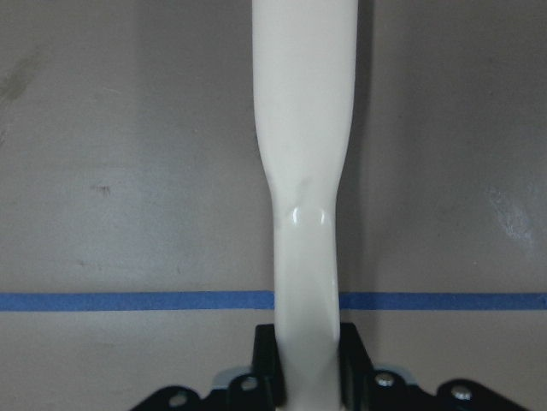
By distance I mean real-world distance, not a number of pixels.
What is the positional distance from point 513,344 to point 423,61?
167 millimetres

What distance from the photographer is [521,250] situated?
21.9 centimetres

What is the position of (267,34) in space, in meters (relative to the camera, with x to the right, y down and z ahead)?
(-0.003, -0.066, 0.154)

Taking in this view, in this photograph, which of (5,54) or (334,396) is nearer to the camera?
(334,396)

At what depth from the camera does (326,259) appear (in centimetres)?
15.0

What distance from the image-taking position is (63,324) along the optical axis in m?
0.208

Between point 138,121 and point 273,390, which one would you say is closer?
point 273,390

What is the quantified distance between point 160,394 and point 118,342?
121 millimetres

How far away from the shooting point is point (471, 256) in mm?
218

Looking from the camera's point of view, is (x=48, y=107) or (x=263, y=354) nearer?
(x=263, y=354)

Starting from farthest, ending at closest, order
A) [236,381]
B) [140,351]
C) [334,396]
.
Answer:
[140,351] → [334,396] → [236,381]

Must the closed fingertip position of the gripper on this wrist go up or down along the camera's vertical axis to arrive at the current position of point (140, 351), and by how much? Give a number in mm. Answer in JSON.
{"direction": "down", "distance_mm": 21}

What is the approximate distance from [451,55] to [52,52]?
0.639 ft

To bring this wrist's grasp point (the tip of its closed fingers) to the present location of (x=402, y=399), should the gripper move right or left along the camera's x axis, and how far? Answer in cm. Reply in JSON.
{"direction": "right", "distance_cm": 2.2}

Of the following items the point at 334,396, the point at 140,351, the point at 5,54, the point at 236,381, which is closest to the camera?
the point at 236,381

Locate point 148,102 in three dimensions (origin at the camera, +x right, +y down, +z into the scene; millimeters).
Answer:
(-62, -50, 194)

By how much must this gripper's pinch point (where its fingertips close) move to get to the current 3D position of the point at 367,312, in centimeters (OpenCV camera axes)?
(3.9, 0.1, 5.9)

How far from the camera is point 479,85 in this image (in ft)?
0.667

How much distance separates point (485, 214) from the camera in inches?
8.45

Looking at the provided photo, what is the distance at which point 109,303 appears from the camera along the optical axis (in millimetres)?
208

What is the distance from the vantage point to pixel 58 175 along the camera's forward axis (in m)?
0.197

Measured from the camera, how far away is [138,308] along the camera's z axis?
21.0 centimetres

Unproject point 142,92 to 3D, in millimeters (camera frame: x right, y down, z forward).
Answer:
(-65, -55, 193)

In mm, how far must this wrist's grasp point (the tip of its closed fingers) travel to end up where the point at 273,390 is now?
32

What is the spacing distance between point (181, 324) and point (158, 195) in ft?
0.231

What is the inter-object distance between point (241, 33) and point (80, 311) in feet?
0.535

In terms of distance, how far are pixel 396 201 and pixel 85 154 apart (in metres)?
0.159
